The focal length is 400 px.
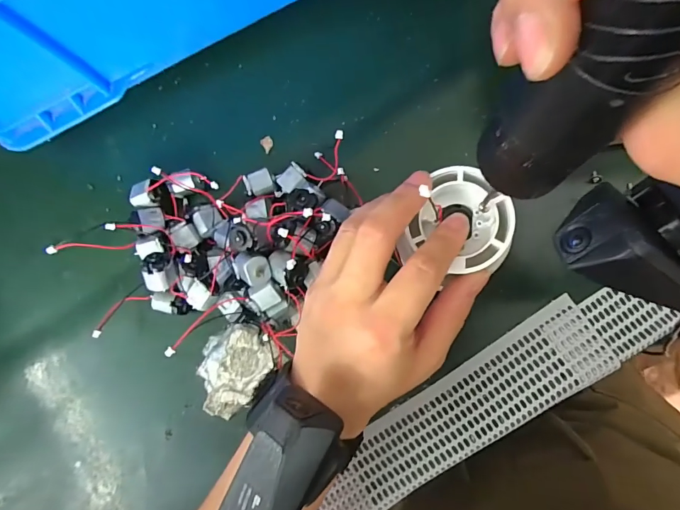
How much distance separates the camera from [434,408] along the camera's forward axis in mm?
264

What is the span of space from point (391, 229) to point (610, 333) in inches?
7.06

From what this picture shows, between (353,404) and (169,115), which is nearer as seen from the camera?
(353,404)

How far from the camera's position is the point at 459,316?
199 mm

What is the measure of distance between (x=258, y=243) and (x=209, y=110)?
5.62 inches

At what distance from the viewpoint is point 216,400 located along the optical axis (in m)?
0.296

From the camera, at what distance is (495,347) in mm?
262

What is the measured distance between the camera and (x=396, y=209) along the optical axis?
0.180 meters

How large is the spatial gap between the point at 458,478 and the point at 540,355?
0.153 metres

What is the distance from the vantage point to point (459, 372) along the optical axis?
265mm

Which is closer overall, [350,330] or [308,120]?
[350,330]

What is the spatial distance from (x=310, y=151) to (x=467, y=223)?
14.9 cm

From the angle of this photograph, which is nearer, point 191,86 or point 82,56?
point 82,56

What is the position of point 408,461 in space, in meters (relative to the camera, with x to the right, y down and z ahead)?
(0.047, 0.138, 0.263)

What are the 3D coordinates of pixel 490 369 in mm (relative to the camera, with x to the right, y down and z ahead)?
(102, 77, 261)

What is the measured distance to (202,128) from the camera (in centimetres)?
32.6

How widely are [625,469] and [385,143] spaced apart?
322 millimetres

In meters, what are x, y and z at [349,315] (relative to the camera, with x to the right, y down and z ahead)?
(0.005, 0.027, 0.181)

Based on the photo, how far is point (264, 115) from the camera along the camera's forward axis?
31.8cm

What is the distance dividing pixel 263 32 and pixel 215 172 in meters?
0.115

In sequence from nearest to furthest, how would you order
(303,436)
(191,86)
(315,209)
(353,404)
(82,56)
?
(303,436) < (353,404) < (315,209) < (82,56) < (191,86)

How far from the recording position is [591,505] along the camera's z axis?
0.278 m

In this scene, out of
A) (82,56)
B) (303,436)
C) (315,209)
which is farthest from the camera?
(82,56)
